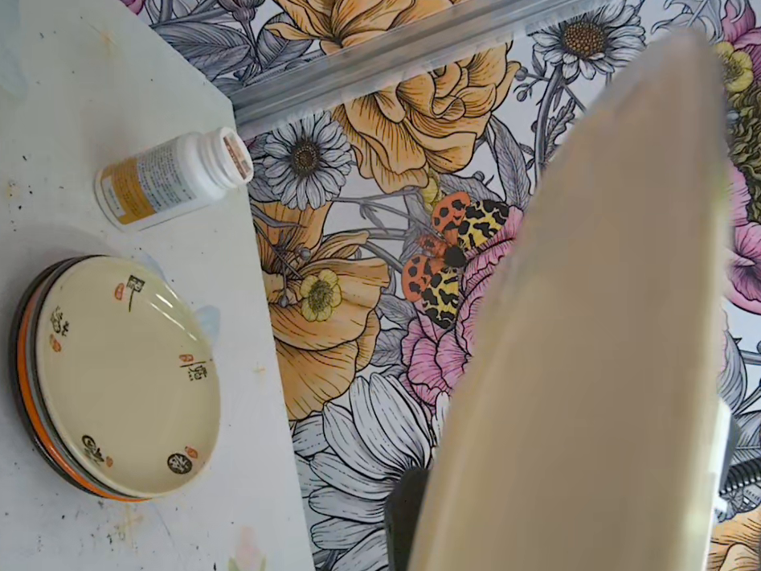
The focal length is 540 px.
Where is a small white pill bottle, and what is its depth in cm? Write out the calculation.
Position in the image: (173, 181)
Edges: (99, 206), (247, 150)
Span in pixels = sqrt((247 - 99)^2 + (206 - 150)^2) = 158 px
True span: about 11.6 cm
Depth = focal length * true span / span in pixels = 540 * 11.6 / 158 = 39.6 cm
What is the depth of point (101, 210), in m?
0.407
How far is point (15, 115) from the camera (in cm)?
35.1
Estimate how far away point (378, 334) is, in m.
0.672
